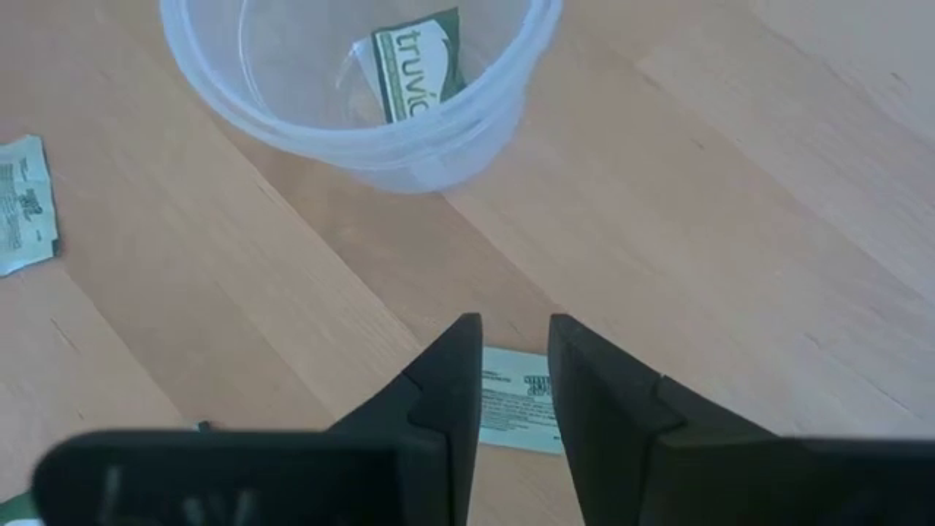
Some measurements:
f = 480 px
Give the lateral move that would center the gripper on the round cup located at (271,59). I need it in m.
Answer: 0.076 to the left
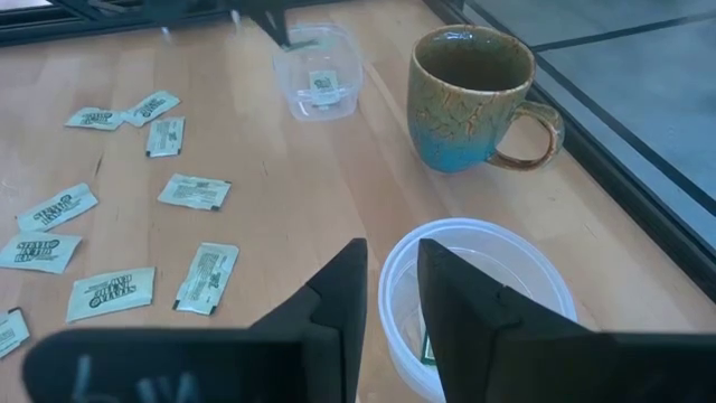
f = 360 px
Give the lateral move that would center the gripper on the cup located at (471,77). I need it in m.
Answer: 0.099 to the right
